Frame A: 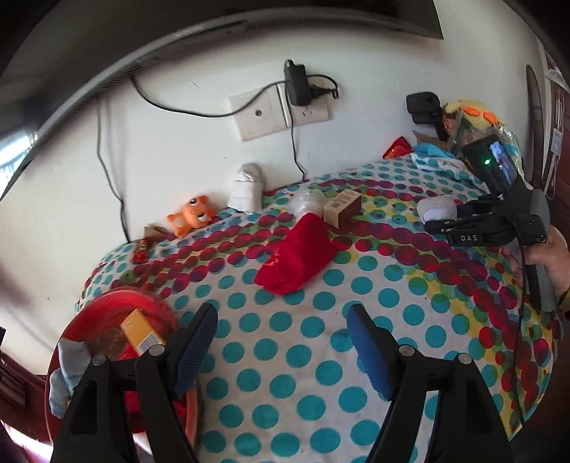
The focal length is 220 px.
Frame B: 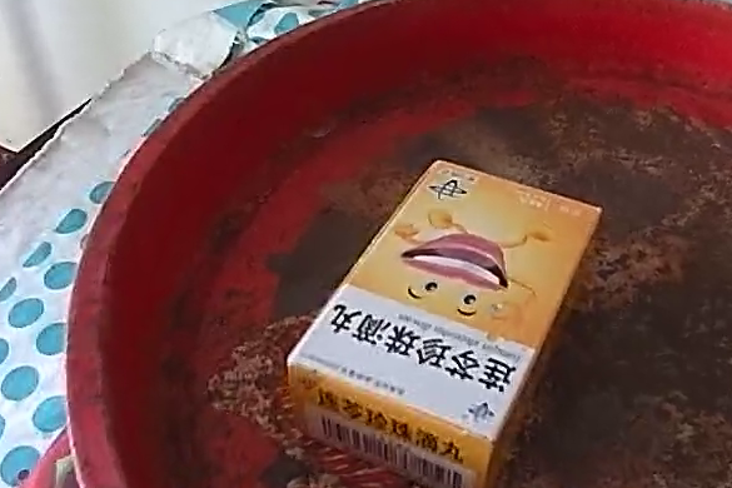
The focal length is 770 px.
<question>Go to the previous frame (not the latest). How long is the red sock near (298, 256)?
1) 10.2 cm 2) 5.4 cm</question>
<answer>1</answer>
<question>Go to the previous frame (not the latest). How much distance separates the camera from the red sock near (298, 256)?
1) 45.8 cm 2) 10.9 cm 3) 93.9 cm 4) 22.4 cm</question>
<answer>4</answer>
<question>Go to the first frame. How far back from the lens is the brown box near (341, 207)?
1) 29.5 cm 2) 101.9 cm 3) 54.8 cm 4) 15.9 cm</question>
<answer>1</answer>
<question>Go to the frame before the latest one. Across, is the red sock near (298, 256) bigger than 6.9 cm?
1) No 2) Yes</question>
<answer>1</answer>
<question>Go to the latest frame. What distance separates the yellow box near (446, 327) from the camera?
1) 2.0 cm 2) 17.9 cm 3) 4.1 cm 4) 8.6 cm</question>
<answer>2</answer>
